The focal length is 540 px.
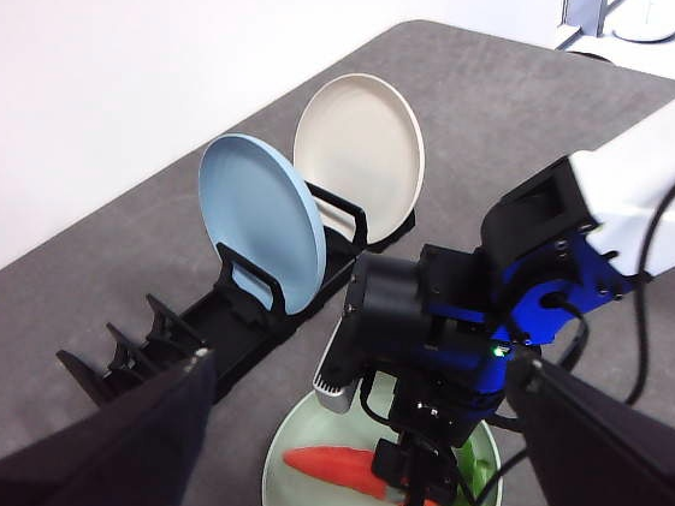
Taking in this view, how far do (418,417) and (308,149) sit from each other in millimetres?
428

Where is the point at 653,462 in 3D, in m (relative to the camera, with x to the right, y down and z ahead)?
(0.046, 0.031, 0.078)

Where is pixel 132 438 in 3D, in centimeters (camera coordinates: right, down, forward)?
(-3.4, 3.1, 9.3)

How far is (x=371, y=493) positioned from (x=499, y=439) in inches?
4.92

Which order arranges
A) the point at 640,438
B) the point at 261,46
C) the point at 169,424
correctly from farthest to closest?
the point at 261,46 > the point at 169,424 > the point at 640,438

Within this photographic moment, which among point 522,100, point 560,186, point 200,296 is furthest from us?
point 522,100

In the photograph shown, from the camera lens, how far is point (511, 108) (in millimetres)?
842

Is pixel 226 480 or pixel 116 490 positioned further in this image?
pixel 226 480

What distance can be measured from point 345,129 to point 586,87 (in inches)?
17.03

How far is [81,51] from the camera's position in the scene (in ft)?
2.415

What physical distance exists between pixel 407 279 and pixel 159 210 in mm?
591

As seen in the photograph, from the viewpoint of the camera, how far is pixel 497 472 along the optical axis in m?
0.425

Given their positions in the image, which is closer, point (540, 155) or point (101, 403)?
point (101, 403)

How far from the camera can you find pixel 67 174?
2.608 feet

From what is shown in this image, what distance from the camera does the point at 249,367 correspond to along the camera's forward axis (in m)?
0.584

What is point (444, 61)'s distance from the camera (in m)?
0.985

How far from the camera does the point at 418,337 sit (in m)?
0.307

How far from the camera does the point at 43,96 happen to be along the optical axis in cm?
72.8

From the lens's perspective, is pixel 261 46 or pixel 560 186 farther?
pixel 261 46

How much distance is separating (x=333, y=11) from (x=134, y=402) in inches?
39.99

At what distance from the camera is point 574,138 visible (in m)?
0.764

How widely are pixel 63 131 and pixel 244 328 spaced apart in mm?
396

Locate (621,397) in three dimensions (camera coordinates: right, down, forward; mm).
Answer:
(260, 132, 491)
